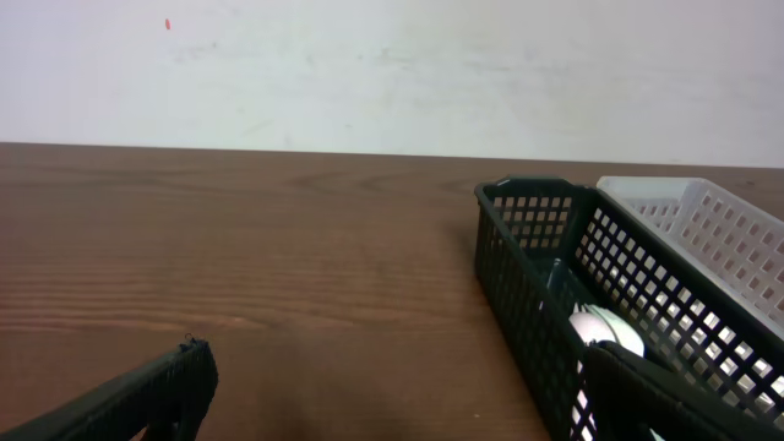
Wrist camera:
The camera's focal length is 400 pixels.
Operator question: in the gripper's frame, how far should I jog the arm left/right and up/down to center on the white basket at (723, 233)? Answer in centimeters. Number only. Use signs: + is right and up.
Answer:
+31.2, -10.3
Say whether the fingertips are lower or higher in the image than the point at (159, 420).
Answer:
higher
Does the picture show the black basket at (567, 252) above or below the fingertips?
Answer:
above
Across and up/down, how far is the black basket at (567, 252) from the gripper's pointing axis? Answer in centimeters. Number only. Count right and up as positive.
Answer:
+17.5, -13.4
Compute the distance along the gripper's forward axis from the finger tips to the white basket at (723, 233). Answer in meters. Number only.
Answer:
0.261
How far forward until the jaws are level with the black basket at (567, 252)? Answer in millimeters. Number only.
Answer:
278
